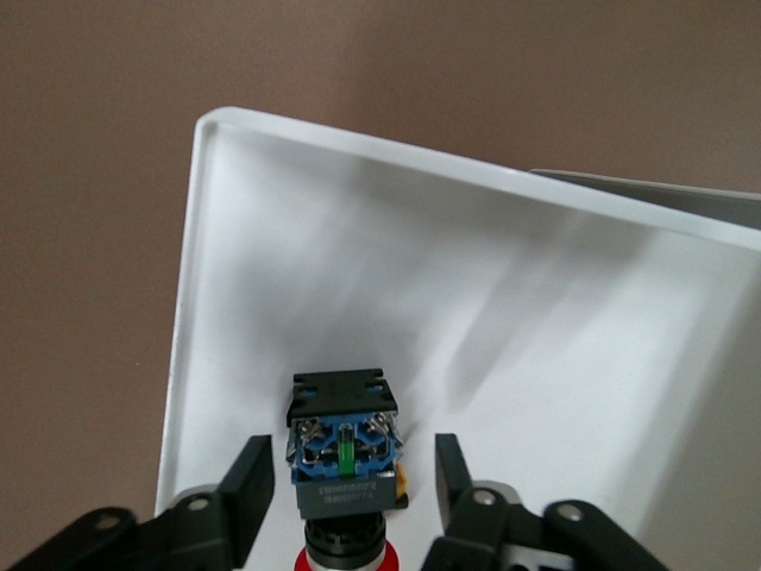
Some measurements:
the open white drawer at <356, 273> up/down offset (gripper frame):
6.5 cm up
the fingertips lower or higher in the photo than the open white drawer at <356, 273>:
lower
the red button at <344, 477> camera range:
14.8 cm
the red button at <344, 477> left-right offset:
0.2 cm left
